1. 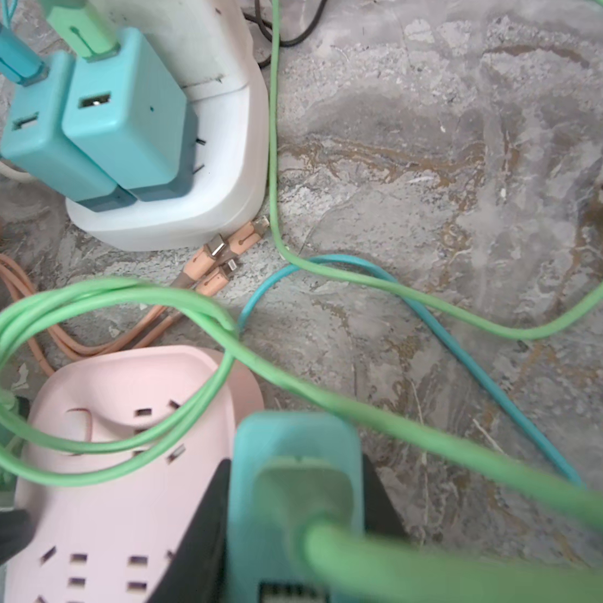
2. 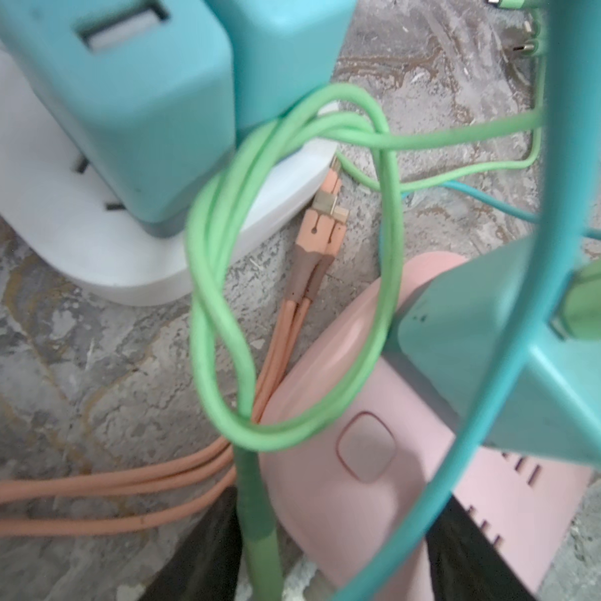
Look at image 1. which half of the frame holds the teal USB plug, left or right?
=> left
